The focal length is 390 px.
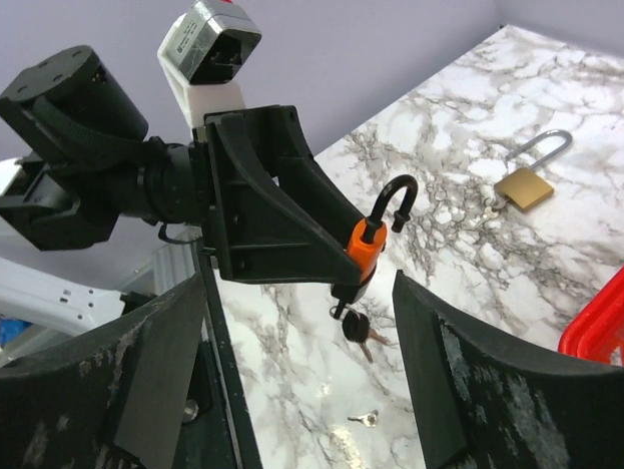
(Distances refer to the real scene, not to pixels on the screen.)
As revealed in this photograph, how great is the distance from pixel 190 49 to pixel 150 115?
1.597 ft

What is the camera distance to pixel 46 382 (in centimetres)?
6.2

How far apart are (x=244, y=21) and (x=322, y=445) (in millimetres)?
426

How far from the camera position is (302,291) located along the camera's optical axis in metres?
0.585

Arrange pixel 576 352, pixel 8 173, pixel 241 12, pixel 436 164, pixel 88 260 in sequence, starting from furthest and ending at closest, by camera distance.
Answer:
pixel 88 260, pixel 436 164, pixel 8 173, pixel 241 12, pixel 576 352

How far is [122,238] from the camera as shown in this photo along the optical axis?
0.778 m

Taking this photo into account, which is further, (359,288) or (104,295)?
(104,295)

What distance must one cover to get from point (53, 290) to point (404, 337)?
467 mm

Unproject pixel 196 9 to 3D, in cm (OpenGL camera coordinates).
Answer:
(-6.2, 12.1, -21.0)

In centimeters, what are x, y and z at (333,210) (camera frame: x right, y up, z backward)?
(1.5, 1.6, -27.5)

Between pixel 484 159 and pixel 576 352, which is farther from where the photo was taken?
pixel 484 159

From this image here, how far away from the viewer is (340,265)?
22.9 centimetres

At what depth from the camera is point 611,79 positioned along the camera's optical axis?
1.810 ft

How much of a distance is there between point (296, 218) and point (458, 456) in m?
0.157

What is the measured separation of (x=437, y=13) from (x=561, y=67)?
241 mm

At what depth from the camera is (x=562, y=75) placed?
23.48 inches

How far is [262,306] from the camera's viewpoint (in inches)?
23.74

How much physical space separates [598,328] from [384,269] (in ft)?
1.198

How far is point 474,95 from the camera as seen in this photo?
659 millimetres

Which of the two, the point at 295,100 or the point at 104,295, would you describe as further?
the point at 295,100

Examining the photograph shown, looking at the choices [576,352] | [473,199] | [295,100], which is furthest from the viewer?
[295,100]

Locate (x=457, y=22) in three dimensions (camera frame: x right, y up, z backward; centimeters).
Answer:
(27.6, 40.2, -73.7)

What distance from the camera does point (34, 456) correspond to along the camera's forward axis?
0.205 ft
